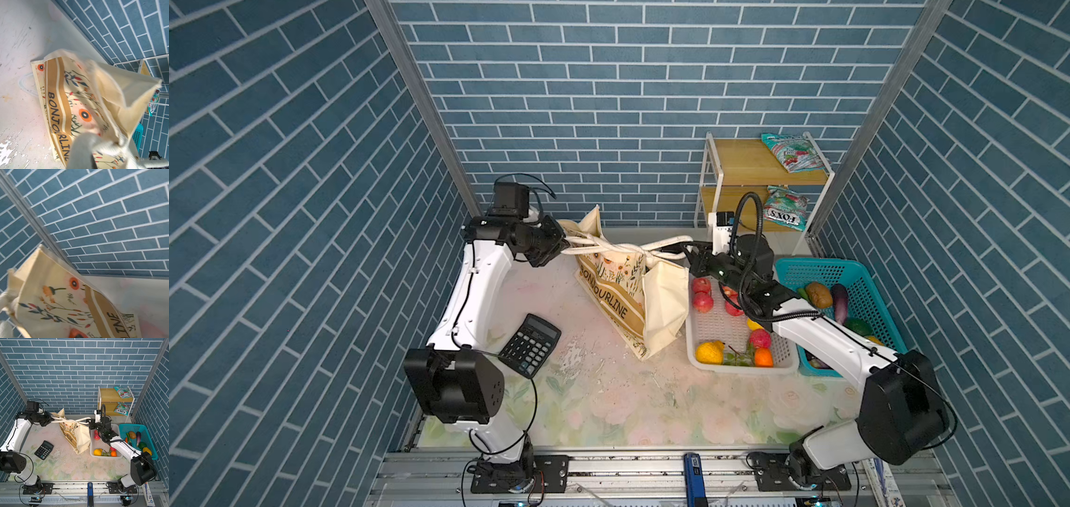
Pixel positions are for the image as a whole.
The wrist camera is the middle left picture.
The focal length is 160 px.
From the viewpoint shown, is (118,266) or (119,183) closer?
(119,183)

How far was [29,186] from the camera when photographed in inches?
26.86

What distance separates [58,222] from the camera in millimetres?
720

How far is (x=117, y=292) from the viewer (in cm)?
57.5

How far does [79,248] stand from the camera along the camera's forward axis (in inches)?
29.19

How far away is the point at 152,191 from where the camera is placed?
0.394 metres

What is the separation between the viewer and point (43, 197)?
66.8cm

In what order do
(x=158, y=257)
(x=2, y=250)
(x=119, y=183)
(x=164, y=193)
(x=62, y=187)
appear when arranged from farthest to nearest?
(x=2, y=250) > (x=62, y=187) > (x=158, y=257) > (x=119, y=183) > (x=164, y=193)

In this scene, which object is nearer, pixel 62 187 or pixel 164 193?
pixel 164 193

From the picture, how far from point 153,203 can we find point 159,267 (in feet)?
0.683

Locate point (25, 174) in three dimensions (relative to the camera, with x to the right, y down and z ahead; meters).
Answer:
(-0.193, -0.248, 0.651)

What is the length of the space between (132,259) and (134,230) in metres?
0.120

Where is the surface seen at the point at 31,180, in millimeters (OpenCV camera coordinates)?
(-174, -229, 650)

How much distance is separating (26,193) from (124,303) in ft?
1.799

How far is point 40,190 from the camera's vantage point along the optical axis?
25.79 inches

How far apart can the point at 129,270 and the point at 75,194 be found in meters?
0.317

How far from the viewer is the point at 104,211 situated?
0.525m

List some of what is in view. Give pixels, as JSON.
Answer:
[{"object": "knot", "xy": [3, 328]}]
